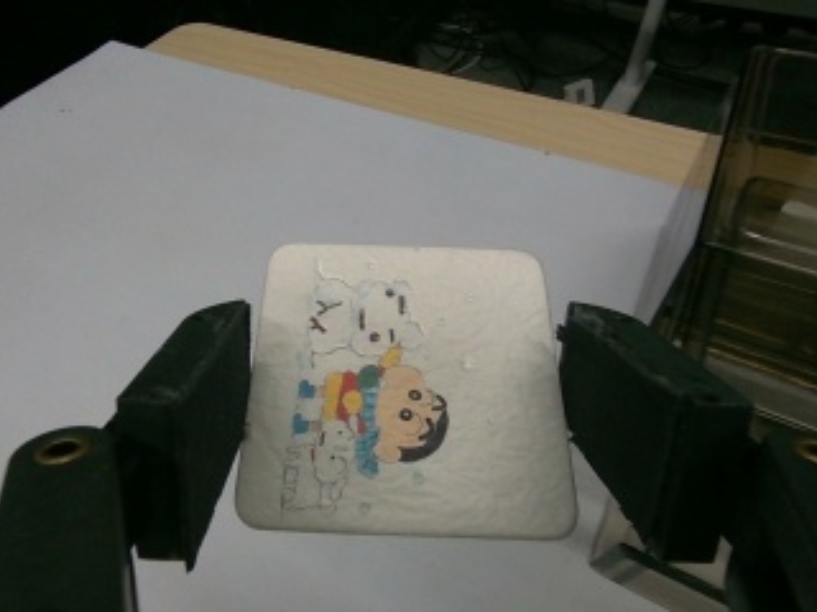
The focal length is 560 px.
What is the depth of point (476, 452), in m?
0.085
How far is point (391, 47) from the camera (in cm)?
155.3
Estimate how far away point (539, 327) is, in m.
0.095
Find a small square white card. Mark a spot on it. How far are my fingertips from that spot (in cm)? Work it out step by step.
Where the fingertips would meet: at (402, 337), depth ≈ 11.2 cm
Small square white card: at (407, 439), depth ≈ 8.6 cm
Ahead = object depth − fingertip depth = 8.6 − 11.2 = -2.6 cm
Right of the fingertips ≈ -0.1 cm
Down from the fingertips ≈ 1.4 cm
Straight-line distance = √(ahead² + right² + down²) = √((-2.6)² + (-0.1)² + 1.4²) = 3.0 cm
